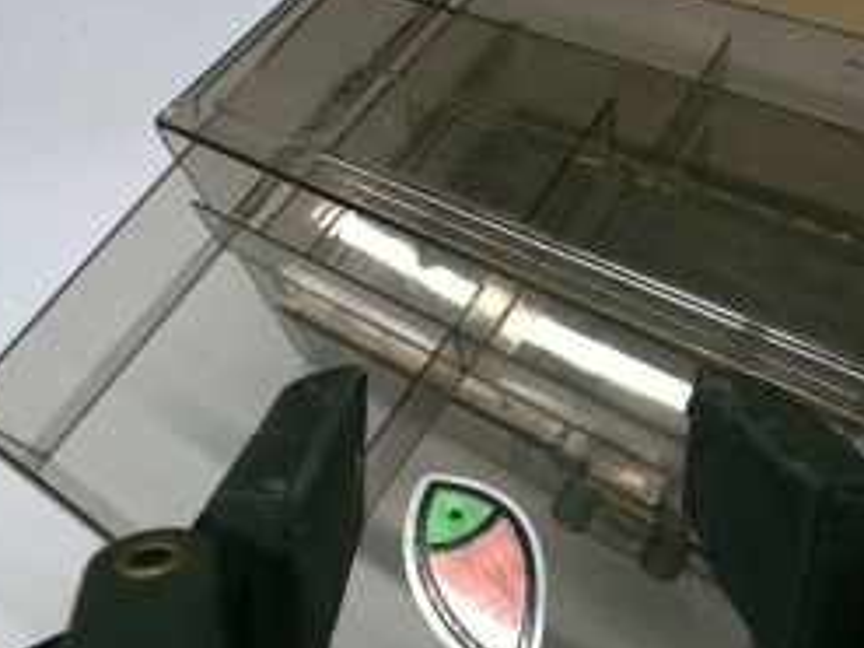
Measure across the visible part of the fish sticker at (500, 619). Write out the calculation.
Real size ≈ 1.6 cm
Opposite edges: (444, 644), (544, 601)
Size in pixels = sqrt((544 - 444)^2 + (644 - 601)^2) = 109 px
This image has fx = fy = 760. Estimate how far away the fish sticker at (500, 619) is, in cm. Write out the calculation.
Distance from the camera = focal length * real size / size in pixels = 760 * 1.6 / 109 = 11.2 cm
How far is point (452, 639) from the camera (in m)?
0.113
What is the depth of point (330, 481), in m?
0.080
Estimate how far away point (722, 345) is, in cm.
11.6
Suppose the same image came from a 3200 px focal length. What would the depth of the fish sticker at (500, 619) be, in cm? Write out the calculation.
Distance from the camera = focal length * real size / size in pixels = 3200 * 1.6 / 109 = 47.0 cm
